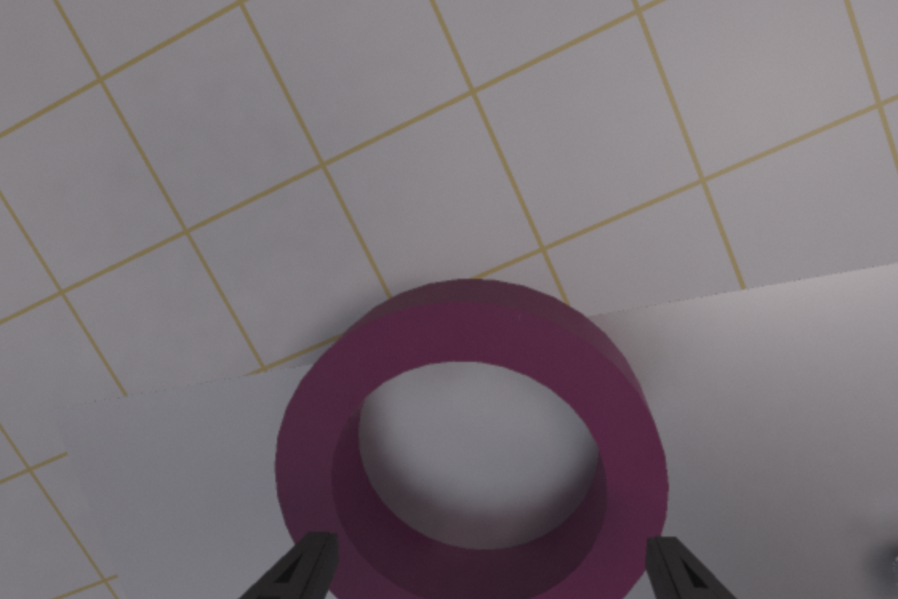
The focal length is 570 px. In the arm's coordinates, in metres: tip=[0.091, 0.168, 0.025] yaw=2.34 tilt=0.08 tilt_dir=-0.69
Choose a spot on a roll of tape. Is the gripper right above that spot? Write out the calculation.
Roll of tape: at (450, 577)
Spot straight below the gripper: (506, 439)
Gap right in the picture ≈ -0.016 m
Gap up in the picture ≈ -0.039 m
Picture right, in the arm's axes = (cos(yaw), sin(yaw)) = (cos(2.34), sin(2.34)) = (-0.696, 0.718)
Picture up, in the arm's axes = (-sin(yaw), cos(yaw)) = (-0.718, -0.696)
Move = gap right × picture right + gap up × picture up = -0.016 × (-0.696, 0.718) + (-0.039) × (-0.718, -0.696) = (0.039, 0.016) m
New position = tip + move = (0.091, 0.168) + (0.039, 0.016) = (0.130, 0.184) m
Length of the move = √(0.039² + 0.016²) = 0.042 m
Lined up (within 0.02 m)? 0.042 ≥ 0.02, so no
